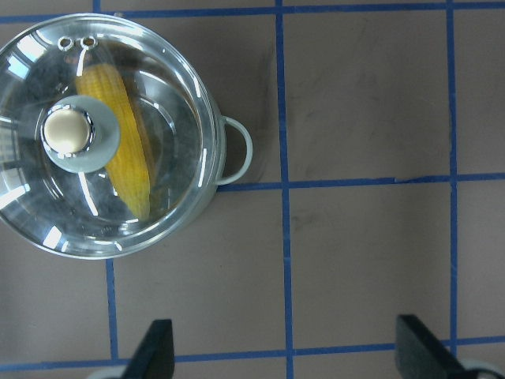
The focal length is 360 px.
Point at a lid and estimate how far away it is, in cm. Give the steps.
Pixel: (109, 137)
Edge pixels: (110, 16), (110, 256)
Apparent size = 256 - 16 = 240 px
Physical size ≈ 23.2 cm
Distance = focal length · physical size / apparent size = 360 · 23.2 / 240 = 34.8 cm
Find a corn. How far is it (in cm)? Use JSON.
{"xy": [100, 82], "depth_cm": 39.3}
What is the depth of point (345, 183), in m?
0.502
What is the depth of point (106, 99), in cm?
39.4
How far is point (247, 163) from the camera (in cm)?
38.8
